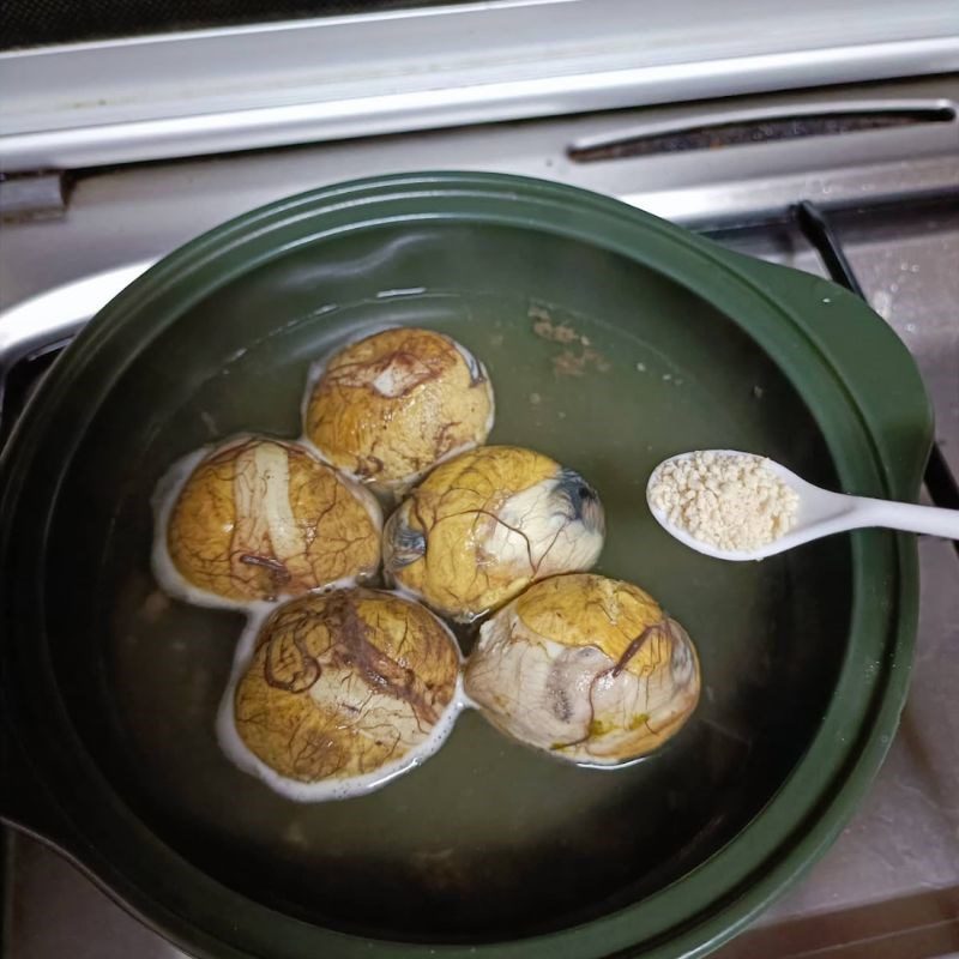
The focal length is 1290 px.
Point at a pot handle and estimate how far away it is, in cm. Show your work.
Pixel: (858, 365)
Endpoints: (724, 247), (926, 460)
Apparent size = √((926 − 724)² + (460 − 247)²) = 294 px
Real size ≈ 6.3 cm
Distance = focal length × real size ÷ apparent size = 1290 × 6.3 ÷ 294 = 27.6 cm
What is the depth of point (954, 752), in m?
0.29
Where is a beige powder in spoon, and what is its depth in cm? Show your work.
Pixel: (724, 499)
Endpoints: (650, 483), (796, 514)
Apparent size = √((796 − 650)² + (514 − 483)²) = 149 px
Real size ≈ 3.3 cm
Distance = focal length × real size ÷ apparent size = 1290 × 3.3 ÷ 149 = 28.6 cm
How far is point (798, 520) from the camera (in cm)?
27.2
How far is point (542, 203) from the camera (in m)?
0.29
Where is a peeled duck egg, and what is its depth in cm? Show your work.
Pixel: (342, 694)
Endpoints: (227, 752), (452, 637)
Apparent size = √((452 − 227)² + (752 − 637)²) = 253 px
Real size ≈ 5.2 cm
Distance = focal length × real size ÷ apparent size = 1290 × 5.2 ÷ 253 = 26.5 cm
